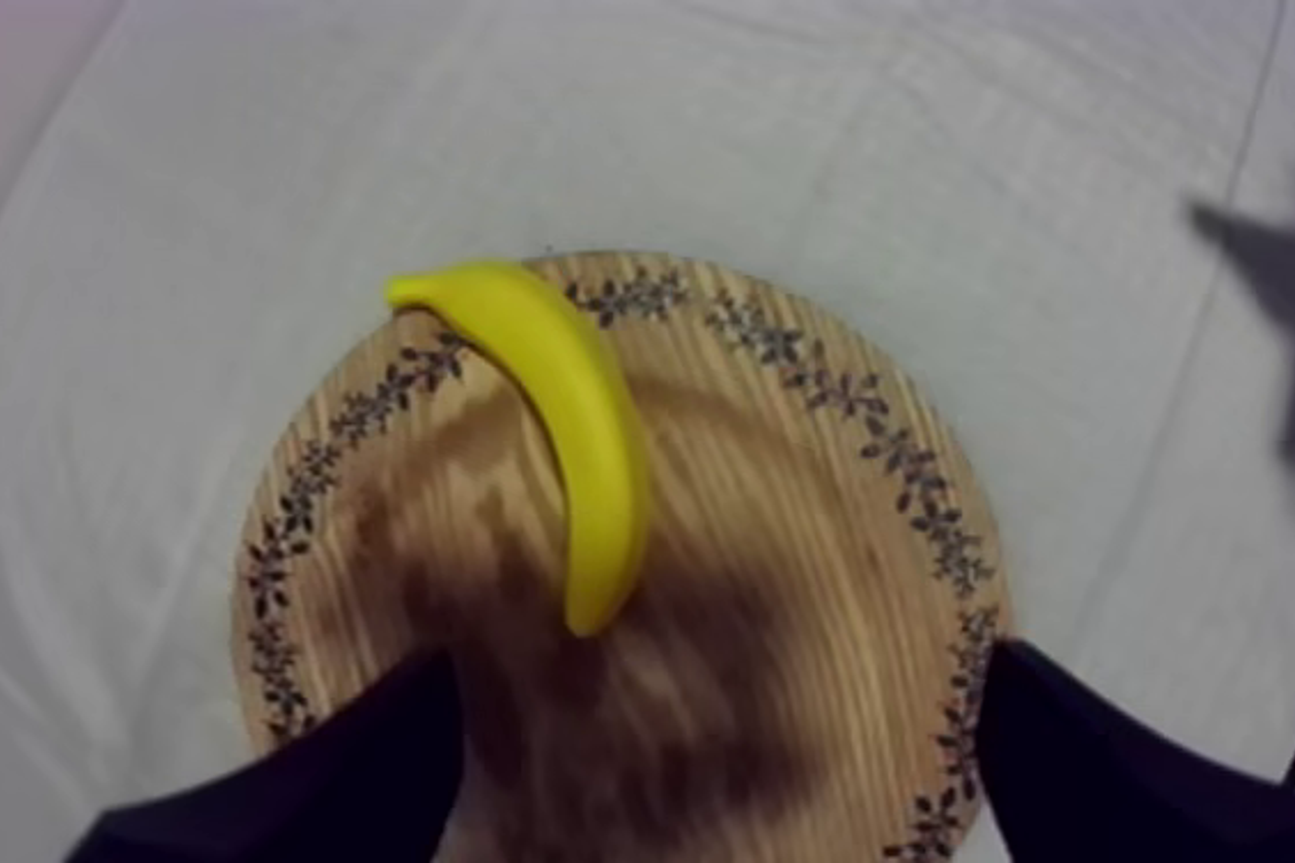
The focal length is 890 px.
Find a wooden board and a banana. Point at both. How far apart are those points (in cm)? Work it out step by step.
Wooden board: at (745, 733), depth ≈ 33.7 cm
Banana: at (499, 304), depth ≈ 31.8 cm
Gap across the image ≈ 18.9 cm
Depth gap = 33.7 - 31.8 = 1.9 cm
Total distance = sqrt(gap across the image^2 + depth gap^2) = sqrt(18.9^2 + 1.9^2) = 19.0 cm
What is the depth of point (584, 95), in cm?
36.6
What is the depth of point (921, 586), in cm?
33.3
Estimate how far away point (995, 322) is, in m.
0.352
